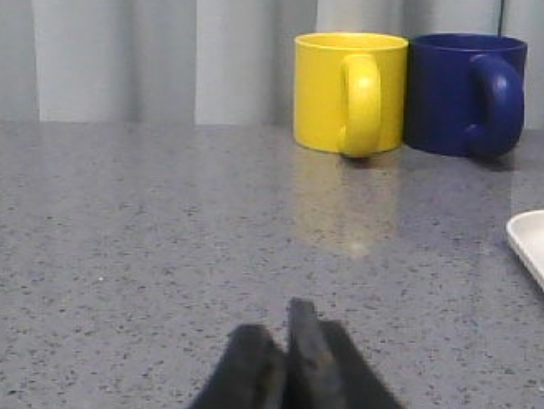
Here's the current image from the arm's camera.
I wonder if the spot at 338,78 is further away from the camera than the spot at 76,272. -> yes
Camera distance of the spot at 409,272? Answer in a sentence. -> The scene depth at the spot at 409,272 is 40.5 cm.
Okay, the spot at 480,380 versus the spot at 468,123: which one's closer to the camera? Answer in a sentence. -> Depth-wise, of the spot at 480,380 and the spot at 468,123, the nearer is the spot at 480,380.
Range to the spot at 265,283? Answer in a sentence. -> In camera coordinates, the spot at 265,283 has a depth of 39.2 cm.
More than 44 cm between the camera and the spot at 404,399? -> no
how far is it the spot at 480,380 to the spot at 76,272
Answer in a sentence. -> The 3D distance between the spot at 480,380 and the spot at 76,272 comes to 20.3 cm.
